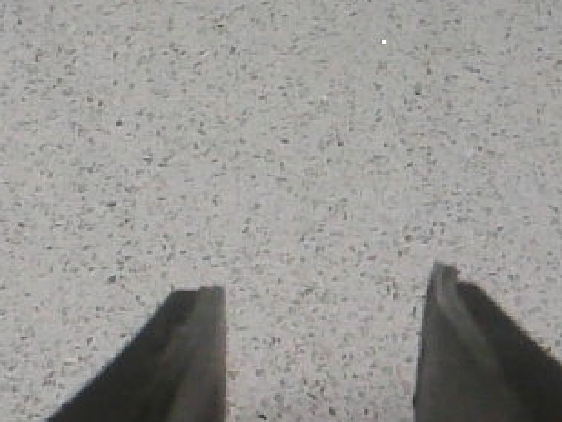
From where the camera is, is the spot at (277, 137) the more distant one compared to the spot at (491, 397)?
Yes
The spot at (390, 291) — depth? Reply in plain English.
The photo places the spot at (390, 291) at a depth of 30.3 centimetres.
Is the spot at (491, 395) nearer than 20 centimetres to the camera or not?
Yes
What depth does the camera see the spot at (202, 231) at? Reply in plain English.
From the lens, the spot at (202, 231) is about 32.0 centimetres away.
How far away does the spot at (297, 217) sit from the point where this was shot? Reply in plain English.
From the viewpoint of this photo, the spot at (297, 217) is 32.0 centimetres away.
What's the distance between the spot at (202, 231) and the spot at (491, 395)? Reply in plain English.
The 3D distance between the spot at (202, 231) and the spot at (491, 395) comes to 23.5 centimetres.
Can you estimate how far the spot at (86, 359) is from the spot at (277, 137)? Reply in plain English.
The actual distance between the spot at (277, 137) and the spot at (86, 359) is close to 10.4 centimetres.
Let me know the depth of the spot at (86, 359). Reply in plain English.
The distance from the camera to the spot at (86, 359) comes out to 30.1 centimetres.
